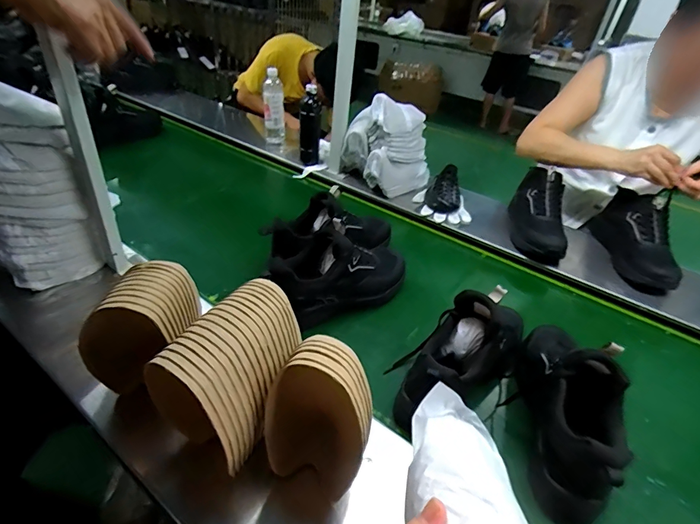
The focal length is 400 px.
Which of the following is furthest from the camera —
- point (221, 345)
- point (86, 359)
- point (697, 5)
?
point (697, 5)

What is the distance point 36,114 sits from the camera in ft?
1.835

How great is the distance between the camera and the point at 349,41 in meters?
0.936

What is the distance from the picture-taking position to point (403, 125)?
3.201 ft

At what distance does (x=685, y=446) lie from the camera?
0.587 meters

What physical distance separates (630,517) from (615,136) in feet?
2.700

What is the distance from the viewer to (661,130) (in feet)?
2.992

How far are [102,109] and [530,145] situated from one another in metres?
1.147

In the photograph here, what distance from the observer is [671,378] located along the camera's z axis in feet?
2.261

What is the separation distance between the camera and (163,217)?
0.967m

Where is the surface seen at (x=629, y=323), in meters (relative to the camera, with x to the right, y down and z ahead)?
(0.551, 0.121, 0.781)

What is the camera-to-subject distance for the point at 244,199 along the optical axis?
3.723 ft

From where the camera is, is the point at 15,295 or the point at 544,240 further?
the point at 544,240

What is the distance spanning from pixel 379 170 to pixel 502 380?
0.588 meters

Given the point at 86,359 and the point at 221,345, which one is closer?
the point at 221,345

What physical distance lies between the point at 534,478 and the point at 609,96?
2.809 feet

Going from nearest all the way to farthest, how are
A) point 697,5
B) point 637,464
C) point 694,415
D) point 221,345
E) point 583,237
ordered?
point 221,345
point 637,464
point 694,415
point 697,5
point 583,237

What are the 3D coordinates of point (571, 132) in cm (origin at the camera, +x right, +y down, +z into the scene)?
(54.6, -31.9, 97.6)

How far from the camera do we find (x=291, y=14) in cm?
206.9

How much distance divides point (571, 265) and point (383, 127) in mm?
635

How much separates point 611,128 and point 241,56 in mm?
2079

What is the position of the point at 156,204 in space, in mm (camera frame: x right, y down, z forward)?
(-470, -139, 965)

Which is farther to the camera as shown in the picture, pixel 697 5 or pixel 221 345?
pixel 697 5
